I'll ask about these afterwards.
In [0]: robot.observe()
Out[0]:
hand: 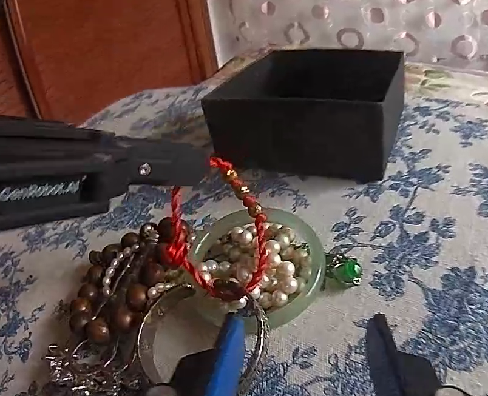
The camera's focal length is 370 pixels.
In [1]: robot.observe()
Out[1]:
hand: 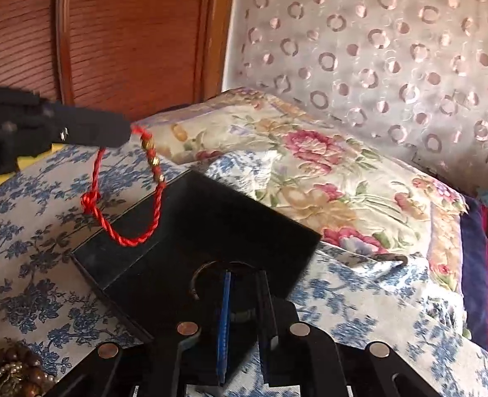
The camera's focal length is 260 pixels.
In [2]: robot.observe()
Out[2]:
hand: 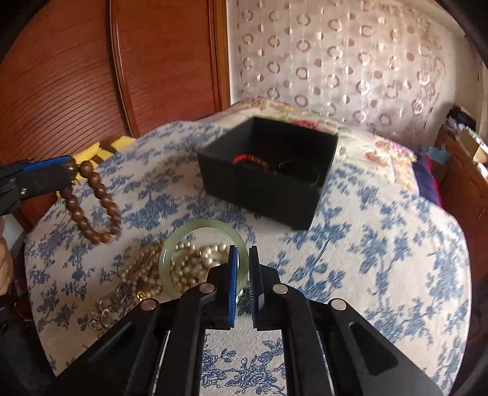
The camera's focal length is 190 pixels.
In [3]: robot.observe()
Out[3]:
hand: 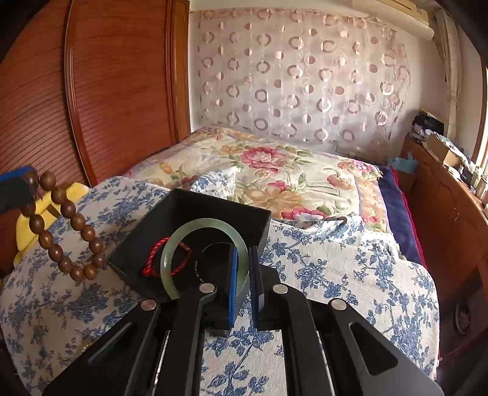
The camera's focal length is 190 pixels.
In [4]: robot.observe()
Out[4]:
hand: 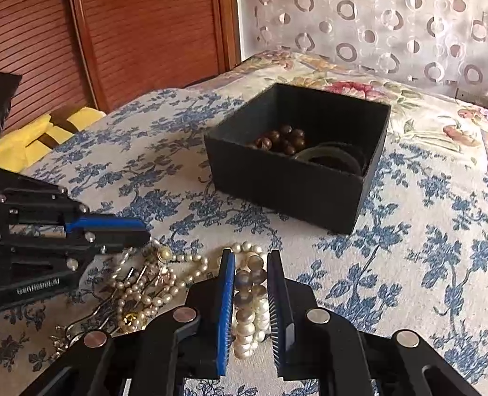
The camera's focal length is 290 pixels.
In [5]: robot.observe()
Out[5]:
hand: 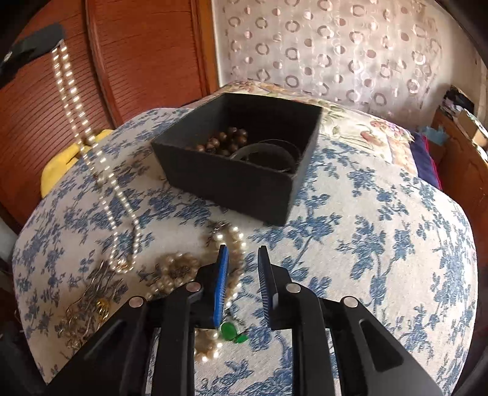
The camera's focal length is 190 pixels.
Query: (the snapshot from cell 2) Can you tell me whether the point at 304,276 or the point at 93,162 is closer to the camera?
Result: point at 304,276
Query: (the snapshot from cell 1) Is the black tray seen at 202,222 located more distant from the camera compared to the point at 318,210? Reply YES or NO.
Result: NO.
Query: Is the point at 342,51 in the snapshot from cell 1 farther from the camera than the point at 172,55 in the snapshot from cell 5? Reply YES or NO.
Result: YES.
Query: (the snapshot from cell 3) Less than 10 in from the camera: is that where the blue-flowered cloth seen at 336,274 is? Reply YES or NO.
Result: YES.
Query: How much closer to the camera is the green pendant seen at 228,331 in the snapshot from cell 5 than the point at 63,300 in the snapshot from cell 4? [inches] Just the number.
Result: 3.3
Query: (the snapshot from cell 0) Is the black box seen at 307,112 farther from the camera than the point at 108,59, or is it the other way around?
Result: point at 108,59
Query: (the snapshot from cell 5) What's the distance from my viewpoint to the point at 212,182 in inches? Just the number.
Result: 5.7
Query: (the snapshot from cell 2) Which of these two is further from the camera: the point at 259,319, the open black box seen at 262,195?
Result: open black box seen at 262,195
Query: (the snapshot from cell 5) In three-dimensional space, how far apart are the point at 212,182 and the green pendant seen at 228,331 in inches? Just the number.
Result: 4.3
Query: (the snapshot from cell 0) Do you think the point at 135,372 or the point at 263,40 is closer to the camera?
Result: point at 135,372
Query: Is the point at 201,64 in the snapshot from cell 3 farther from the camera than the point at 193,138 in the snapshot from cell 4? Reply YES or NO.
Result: YES.
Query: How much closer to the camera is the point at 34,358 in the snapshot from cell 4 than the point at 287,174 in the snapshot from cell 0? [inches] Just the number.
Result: 4.8
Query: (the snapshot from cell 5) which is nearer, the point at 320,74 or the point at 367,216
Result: point at 367,216
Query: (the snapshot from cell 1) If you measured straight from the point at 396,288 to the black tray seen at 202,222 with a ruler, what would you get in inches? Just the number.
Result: 17.7
